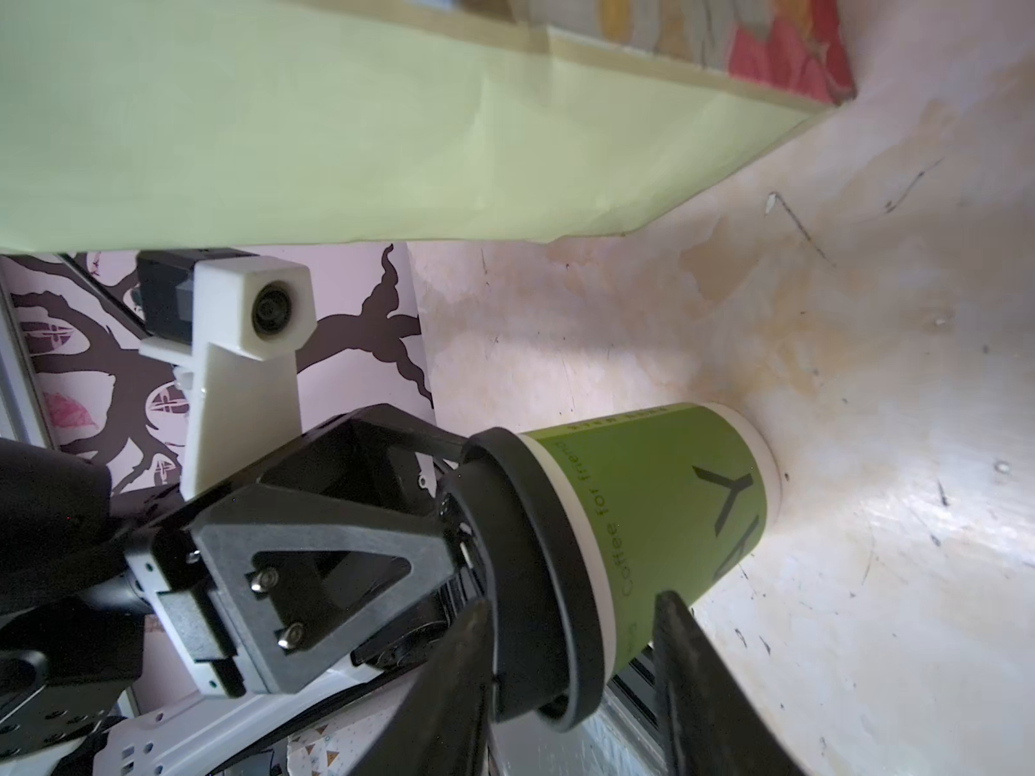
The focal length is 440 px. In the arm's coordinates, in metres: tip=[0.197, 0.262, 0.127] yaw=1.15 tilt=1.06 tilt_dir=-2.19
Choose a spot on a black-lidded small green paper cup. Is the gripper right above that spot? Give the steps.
Black-lidded small green paper cup: at (663, 478)
Where the gripper would land: (855, 471)
Offset right in the image ≈ -0.026 m
Offset up in the image ≈ 0.005 m
Image right, in the arm's axes = (cos(yaw), sin(yaw)) = (cos(1.15), sin(1.15)) = (0.408, 0.913)
Image up, in the arm's axes = (-sin(yaw), cos(yaw)) = (-0.913, 0.408)
Move = offset right × image right + offset up × image up = -0.026 × (0.408, 0.913) + 0.005 × (-0.913, 0.408) = (-0.015, -0.022) m
New position = tip + move = (0.197, 0.262) + (-0.015, -0.022) = (0.182, 0.240) m
Length of the move = √((-0.015)² + (-0.022)²) = 0.027 m
Lined up (within 0.02 m)? 0.027 ≥ 0.02, so no
